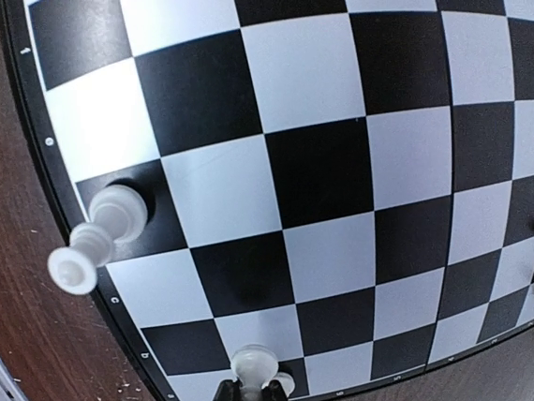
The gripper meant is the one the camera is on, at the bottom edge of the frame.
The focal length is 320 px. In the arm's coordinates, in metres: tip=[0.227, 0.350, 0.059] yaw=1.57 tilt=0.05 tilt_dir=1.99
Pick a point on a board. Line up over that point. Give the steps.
Board: pixel (317, 187)
Where the gripper would land: (251, 392)
Error right in the picture ≈ 0.022 m
Error up in the picture ≈ 0.058 m
Picture right, in the arm's axes = (cos(yaw), sin(yaw)) = (cos(1.57), sin(1.57)) = (0.001, 1.000)
Picture up, in the arm's axes = (-sin(yaw), cos(yaw)) = (-1.000, 0.001)
Move = error right * picture right + error up * picture up = 0.022 * (0.001, 1.000) + 0.058 * (-1.000, 0.001) = (-0.058, 0.022) m
Target = tip + move = (0.227, 0.350) + (-0.058, 0.022) = (0.169, 0.372) m
Distance to move = sqrt((-0.058)^2 + 0.022^2) = 0.062 m
Lined up before moving (within 0.02 m)? 0.062 >= 0.02, so no
